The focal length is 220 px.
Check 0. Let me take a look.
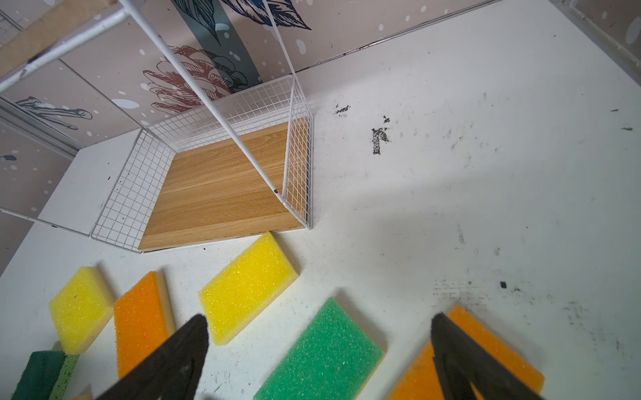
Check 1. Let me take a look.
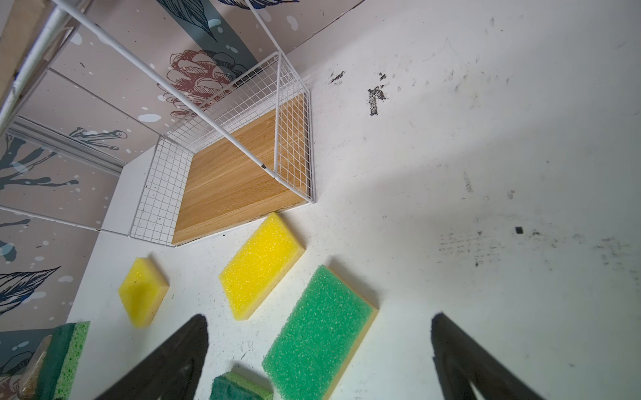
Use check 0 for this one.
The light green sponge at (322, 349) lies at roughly 21.5 cm from the camera.
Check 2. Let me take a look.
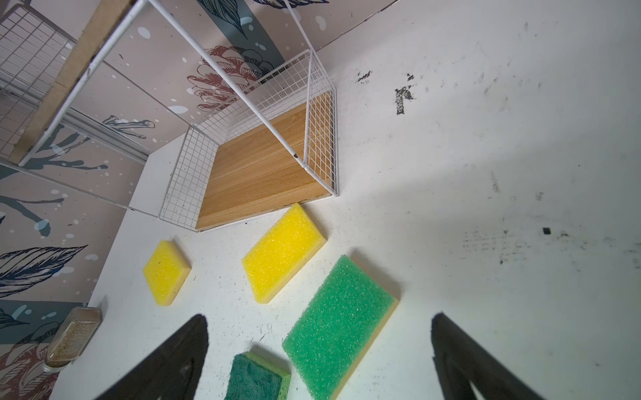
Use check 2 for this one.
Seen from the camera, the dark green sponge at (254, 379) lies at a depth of 24.5 cm.
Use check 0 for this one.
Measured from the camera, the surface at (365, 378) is 19.6 cm away.
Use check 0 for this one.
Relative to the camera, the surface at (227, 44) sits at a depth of 47.4 cm.
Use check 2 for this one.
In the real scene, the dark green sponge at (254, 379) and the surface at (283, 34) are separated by 57.8 cm, point to point.
